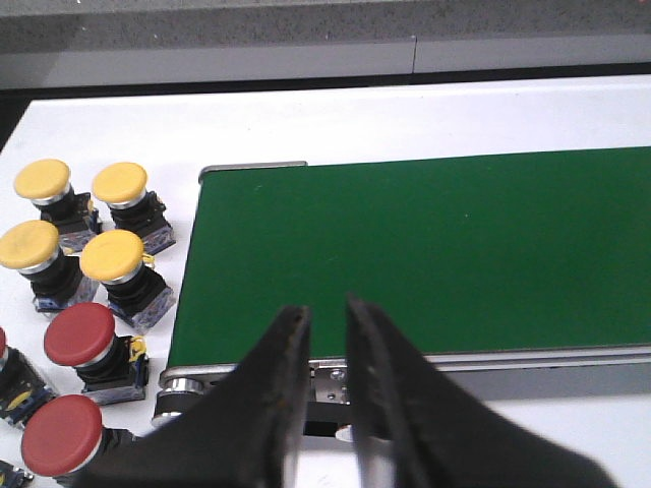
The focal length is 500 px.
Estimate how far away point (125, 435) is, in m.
0.284
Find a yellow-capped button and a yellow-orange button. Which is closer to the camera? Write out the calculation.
Yellow-capped button: pixel (27, 244), depth ≈ 32.2 cm
Yellow-orange button: pixel (44, 178), depth ≈ 36.0 cm
Comparison: 32.2 < 36.0
Answer: yellow-capped button
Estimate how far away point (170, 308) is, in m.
0.376
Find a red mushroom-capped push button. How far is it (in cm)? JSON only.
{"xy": [79, 334], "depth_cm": 28.0}
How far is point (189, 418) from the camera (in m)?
0.069
